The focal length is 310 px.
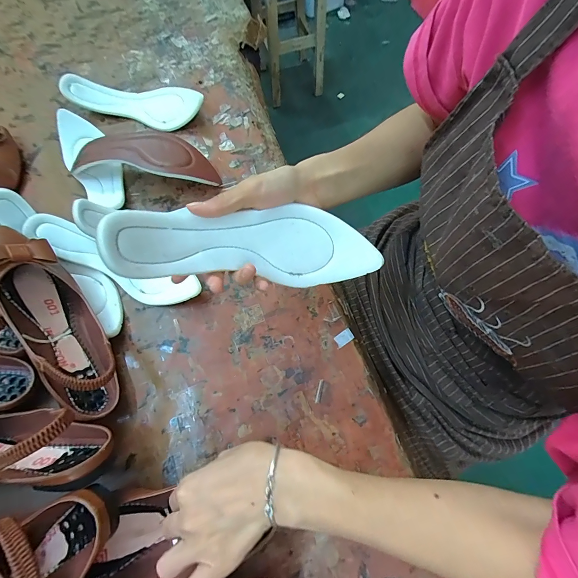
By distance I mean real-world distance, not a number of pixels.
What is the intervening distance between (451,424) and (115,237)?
44.7 cm

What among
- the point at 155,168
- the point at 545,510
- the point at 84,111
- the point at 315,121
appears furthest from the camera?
the point at 315,121

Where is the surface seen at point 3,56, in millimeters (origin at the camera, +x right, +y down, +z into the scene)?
(-567, -462, 614)

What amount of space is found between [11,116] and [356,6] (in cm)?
180.2

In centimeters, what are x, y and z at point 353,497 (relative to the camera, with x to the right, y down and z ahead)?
(5.0, 16.1, 23.9)

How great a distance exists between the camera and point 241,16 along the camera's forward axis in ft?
1.93

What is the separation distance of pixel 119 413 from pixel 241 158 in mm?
406

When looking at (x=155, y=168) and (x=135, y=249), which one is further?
(x=155, y=168)

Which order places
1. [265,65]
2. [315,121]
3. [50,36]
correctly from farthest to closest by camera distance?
[315,121], [265,65], [50,36]

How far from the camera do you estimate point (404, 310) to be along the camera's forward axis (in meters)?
0.42

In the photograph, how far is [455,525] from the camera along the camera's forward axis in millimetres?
225

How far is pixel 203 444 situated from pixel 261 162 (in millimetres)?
409

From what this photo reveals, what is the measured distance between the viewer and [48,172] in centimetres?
51.8

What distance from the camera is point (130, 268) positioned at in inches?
8.92

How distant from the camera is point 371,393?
0.37 metres

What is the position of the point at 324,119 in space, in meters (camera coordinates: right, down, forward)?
(0.171, -0.819, 1.493)

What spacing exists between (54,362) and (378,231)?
476 millimetres

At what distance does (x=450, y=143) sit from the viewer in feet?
0.83

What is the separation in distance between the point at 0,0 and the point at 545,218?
3.627ft

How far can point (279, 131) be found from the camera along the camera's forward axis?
57.49 inches

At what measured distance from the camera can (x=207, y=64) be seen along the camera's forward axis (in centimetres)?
58.1

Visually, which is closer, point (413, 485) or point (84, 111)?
point (413, 485)

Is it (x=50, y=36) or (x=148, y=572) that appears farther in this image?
(x=50, y=36)
